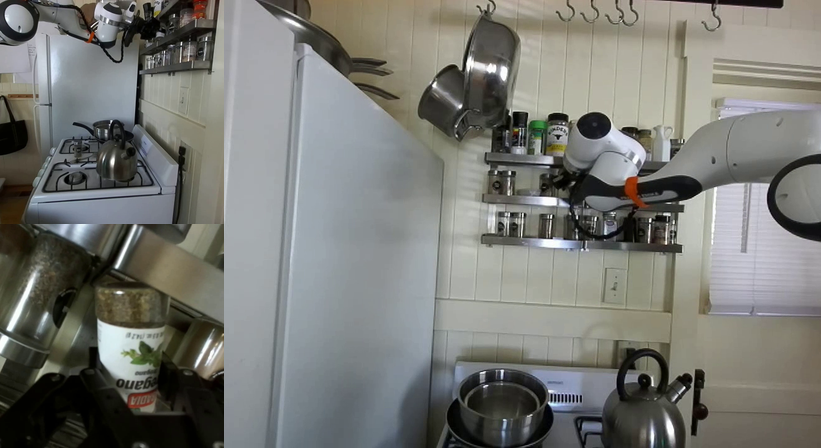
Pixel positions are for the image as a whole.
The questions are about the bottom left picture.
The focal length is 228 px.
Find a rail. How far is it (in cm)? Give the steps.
Location: (207, 288)
Edge pixels: (194, 309), (214, 267)
Size in pixels = √((214 − 194)² + (309 − 267)²) = 47 px
Physical size ≈ 2.4 cm
Distance from the camera = focal length × physical size / size in pixels = 228 × 2.4 / 47 = 11.6 cm
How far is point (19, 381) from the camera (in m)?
0.198
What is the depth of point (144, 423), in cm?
9.0
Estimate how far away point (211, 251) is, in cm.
20.5
